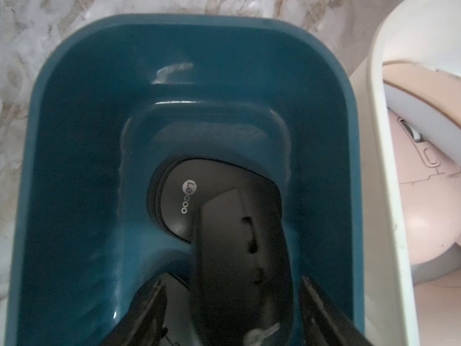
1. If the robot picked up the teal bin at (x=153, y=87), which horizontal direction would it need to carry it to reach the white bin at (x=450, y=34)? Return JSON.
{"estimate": "right"}
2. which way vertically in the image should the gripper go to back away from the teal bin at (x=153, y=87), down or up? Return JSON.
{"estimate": "down"}
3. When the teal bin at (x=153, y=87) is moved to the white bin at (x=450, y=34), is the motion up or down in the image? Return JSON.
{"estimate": "up"}
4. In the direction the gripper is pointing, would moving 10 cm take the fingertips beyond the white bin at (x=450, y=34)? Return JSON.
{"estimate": true}
